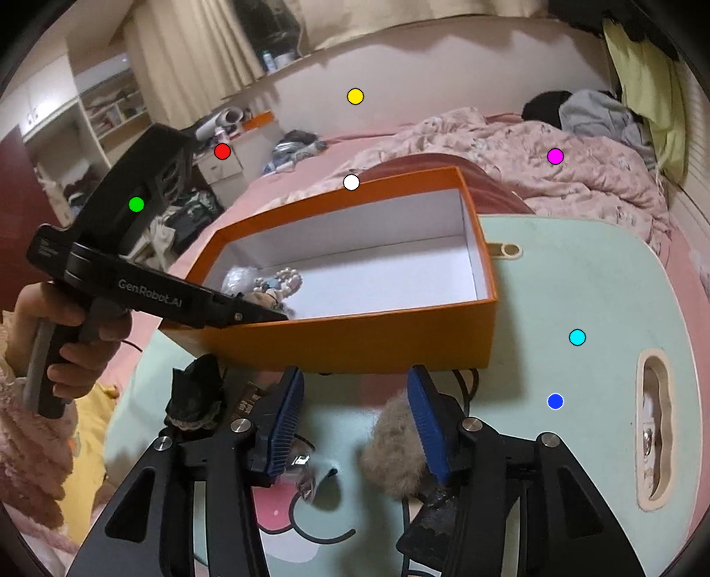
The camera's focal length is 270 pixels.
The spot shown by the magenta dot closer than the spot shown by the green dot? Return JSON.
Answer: {"estimate": false}
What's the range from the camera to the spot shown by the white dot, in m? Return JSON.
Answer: {"estimate_m": 0.361}
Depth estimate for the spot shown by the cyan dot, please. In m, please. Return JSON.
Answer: {"estimate_m": 0.133}
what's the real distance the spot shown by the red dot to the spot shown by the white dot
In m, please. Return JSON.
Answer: {"estimate_m": 1.300}
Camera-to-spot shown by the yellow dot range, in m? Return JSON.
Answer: {"estimate_m": 1.128}
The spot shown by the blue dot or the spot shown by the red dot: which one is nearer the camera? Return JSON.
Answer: {"estimate": "spot shown by the blue dot"}
